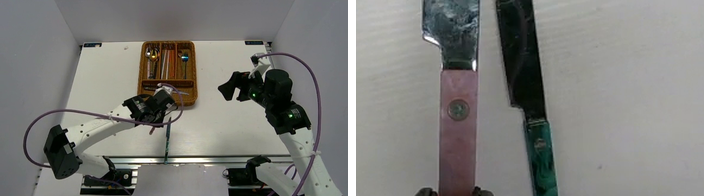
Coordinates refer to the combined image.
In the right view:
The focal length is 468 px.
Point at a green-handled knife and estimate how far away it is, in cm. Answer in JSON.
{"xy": [513, 12], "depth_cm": 21.5}
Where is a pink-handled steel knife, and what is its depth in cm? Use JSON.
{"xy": [458, 113], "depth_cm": 14.0}
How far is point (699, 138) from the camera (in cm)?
24.7
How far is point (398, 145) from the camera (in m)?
0.239
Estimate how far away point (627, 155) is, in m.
0.248
